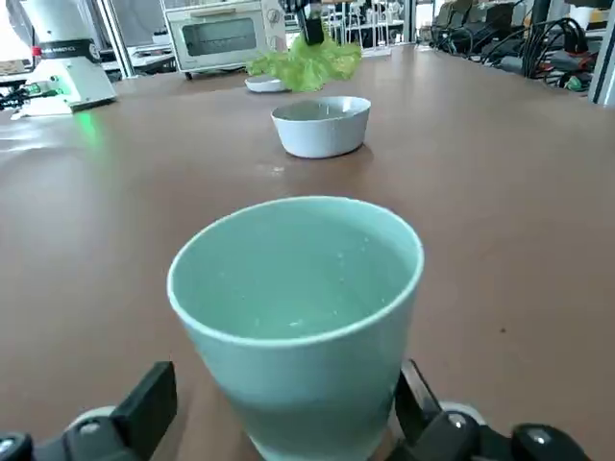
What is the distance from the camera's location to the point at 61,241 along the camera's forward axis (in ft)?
1.034

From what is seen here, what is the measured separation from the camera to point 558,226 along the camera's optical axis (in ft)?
0.848

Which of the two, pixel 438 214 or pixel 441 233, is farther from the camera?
pixel 438 214

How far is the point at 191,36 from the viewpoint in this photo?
117.1cm

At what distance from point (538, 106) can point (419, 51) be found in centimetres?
81.9

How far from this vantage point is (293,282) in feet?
0.505

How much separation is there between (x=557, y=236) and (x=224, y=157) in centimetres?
36.5

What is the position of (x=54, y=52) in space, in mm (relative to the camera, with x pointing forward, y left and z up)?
(851, 587, 415)

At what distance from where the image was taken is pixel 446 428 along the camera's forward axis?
3.68 inches

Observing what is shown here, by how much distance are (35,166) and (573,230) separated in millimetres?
636

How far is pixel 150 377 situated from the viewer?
0.126m

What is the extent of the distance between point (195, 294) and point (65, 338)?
0.137 metres

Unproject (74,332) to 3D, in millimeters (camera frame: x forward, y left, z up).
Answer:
(214, 136, -58)

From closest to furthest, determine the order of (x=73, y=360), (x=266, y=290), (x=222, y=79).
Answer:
(x=266, y=290) → (x=73, y=360) → (x=222, y=79)

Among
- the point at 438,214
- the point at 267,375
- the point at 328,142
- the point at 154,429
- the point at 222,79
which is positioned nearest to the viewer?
the point at 267,375

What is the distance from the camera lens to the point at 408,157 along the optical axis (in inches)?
15.83

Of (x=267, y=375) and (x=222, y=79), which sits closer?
(x=267, y=375)

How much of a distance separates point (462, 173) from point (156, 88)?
1049 mm

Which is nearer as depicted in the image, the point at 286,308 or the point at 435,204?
the point at 286,308

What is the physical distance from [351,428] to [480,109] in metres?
0.540

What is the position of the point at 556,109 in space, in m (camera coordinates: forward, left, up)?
(0.500, -0.336, 0.166)

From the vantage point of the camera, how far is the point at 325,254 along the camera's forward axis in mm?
149

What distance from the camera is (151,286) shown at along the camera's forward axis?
24.6 centimetres
